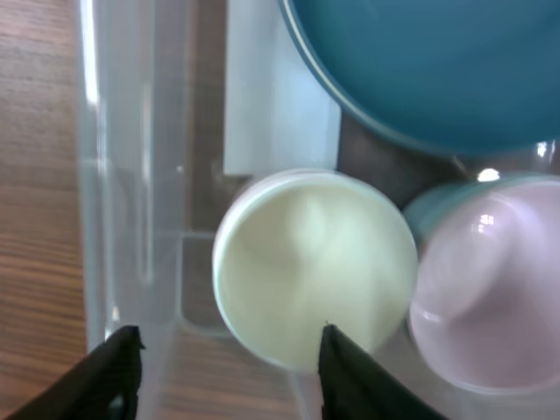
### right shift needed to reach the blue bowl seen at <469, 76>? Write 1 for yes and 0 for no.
1

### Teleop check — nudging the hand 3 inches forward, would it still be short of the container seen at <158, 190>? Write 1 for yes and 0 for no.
1

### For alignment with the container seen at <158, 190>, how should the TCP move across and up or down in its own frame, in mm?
The gripper should go 48 millimetres left and 24 millimetres down.

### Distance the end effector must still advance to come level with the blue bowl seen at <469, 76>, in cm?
Estimated 14.2 centimetres.

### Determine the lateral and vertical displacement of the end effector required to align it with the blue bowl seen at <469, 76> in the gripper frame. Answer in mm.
In gripper coordinates, pointing the fingers straight at the blue bowl seen at <469, 76> calls for a shift of 127 millimetres right and 48 millimetres up.

